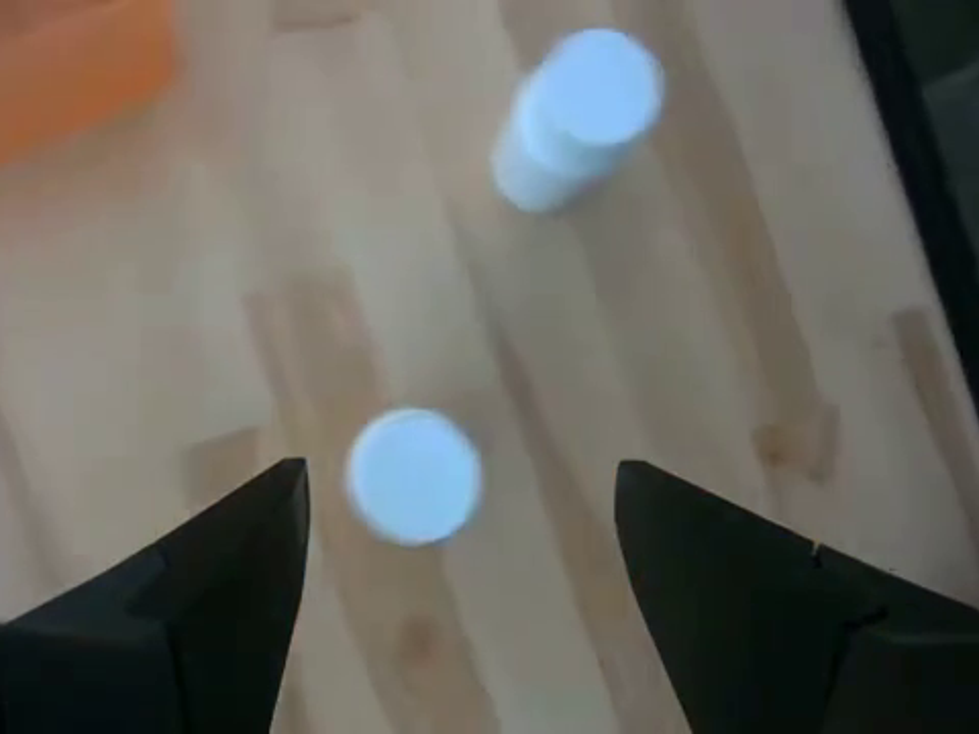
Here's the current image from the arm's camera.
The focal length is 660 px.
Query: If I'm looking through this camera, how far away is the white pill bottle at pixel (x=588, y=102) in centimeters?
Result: About 19.8 cm.
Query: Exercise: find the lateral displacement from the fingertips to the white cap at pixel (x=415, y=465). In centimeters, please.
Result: Left: 0.8 cm.
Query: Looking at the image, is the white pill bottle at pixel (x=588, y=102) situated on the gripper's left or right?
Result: Right.
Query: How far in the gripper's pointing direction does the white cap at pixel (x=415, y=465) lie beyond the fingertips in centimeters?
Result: About 7.5 cm.
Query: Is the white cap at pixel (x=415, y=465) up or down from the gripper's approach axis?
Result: Down.
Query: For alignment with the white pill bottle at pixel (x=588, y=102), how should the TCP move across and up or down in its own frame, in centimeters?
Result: Right: 4.5 cm, up: 6.4 cm.
